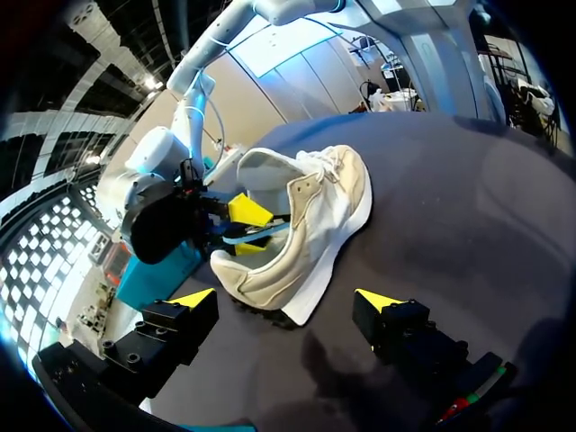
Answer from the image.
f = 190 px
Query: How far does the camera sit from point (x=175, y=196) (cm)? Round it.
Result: 19 cm, roughly.
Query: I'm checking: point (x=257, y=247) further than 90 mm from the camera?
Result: yes
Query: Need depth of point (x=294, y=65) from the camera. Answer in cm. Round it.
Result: Depth: 180 cm.
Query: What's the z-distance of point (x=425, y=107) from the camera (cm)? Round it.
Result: 56 cm, roughly.
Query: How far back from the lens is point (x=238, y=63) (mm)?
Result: Maybe 1573 mm.
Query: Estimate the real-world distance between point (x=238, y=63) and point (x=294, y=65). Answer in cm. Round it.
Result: Just about 71 cm.
